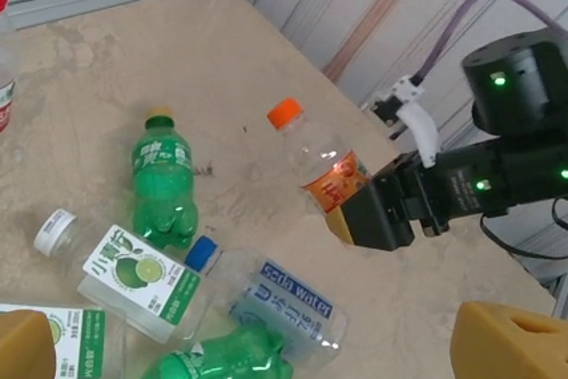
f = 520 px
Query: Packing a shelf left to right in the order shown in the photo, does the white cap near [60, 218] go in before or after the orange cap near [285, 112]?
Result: Before.
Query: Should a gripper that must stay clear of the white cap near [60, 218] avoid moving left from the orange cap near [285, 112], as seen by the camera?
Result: Yes.
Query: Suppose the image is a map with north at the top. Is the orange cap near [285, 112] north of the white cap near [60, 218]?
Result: Yes.
